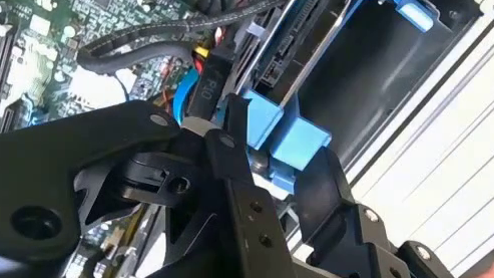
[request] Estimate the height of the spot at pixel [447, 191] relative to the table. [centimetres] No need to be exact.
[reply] approximately 0 centimetres
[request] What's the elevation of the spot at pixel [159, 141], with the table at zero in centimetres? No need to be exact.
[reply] approximately 23 centimetres
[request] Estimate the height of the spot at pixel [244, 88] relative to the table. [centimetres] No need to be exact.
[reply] approximately 13 centimetres
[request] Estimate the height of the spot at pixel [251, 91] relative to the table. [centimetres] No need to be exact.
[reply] approximately 14 centimetres
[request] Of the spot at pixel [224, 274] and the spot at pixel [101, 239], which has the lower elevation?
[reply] the spot at pixel [101, 239]
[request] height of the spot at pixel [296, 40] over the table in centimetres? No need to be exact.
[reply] approximately 13 centimetres
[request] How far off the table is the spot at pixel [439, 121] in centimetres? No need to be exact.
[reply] approximately 0 centimetres
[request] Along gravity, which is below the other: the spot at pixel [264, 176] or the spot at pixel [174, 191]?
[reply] the spot at pixel [264, 176]
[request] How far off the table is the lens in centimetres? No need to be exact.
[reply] approximately 32 centimetres
